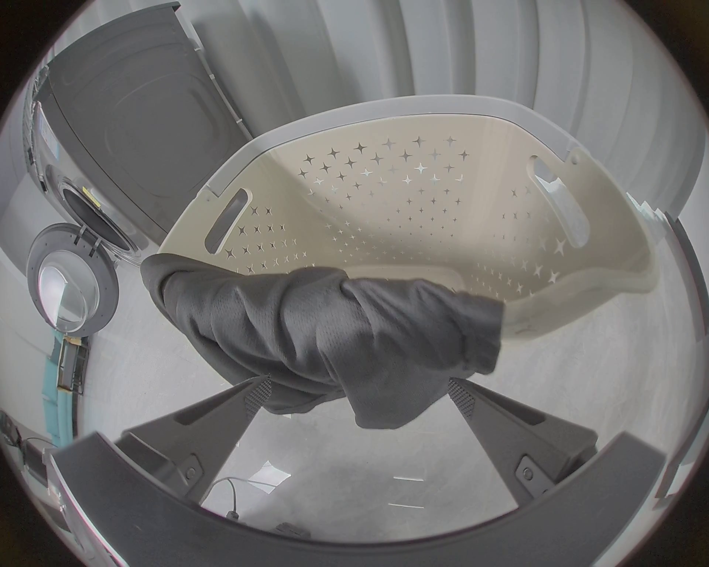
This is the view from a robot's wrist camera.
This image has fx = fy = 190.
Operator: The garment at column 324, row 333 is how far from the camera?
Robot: 3.5 inches.
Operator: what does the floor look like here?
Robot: it's a pale grey, smooth floor with some shiny reflections.
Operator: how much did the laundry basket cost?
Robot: can't tell from the photo
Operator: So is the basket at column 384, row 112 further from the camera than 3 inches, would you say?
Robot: Yes.
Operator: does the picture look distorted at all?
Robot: yes, it has a strong fisheye curve with dark, rounded corners.
